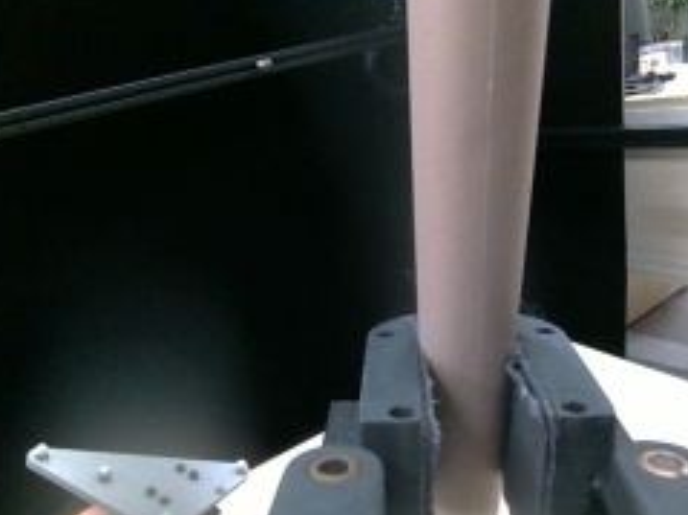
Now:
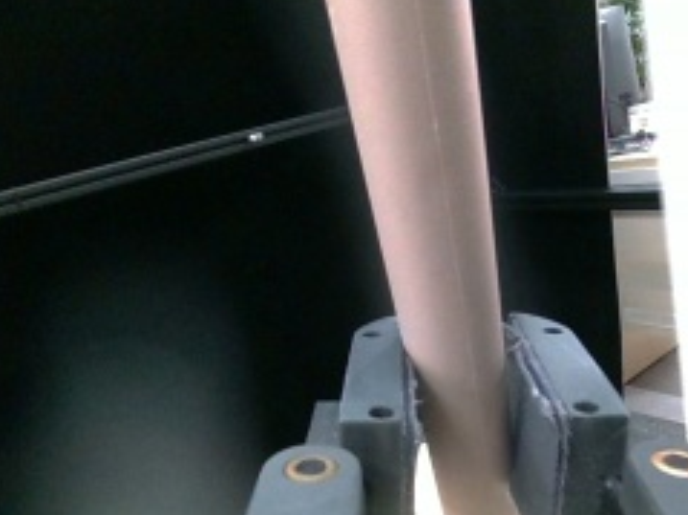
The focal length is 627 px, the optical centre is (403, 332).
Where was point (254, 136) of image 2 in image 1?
[262, 62]
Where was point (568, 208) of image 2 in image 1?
[580, 145]
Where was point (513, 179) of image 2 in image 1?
hidden
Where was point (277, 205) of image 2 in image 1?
[285, 136]
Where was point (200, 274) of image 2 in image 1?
[206, 205]
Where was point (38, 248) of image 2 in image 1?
[43, 172]
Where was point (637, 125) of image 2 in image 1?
[647, 66]
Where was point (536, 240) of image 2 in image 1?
[546, 179]
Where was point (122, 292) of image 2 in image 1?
[128, 220]
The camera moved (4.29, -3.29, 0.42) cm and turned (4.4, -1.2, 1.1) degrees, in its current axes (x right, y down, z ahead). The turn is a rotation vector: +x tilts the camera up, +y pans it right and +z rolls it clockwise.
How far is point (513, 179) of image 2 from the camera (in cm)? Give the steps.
Match in image 1: hidden, so can't triangulate
Depth by eye ≈ 135.2 cm
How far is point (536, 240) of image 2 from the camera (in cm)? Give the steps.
Match in image 1: (546, 179)
Lens distortion: small
Without the rotation = (546, 179) rotated by (-4.4, 1.2, -1.1) degrees = (555, 226)
Parallax in x = 555 - 536 = 19 px
Pixels from centre = 555 - 403 = 152 px
Depth = (focal length × move right - pixels from centre × move ahead) / parallax = (627 × 4.29 - 152 × 0.42) / 19 = (2689.83 - 63.84) / 19 = 2625.99 / 19 = 138.2 cm
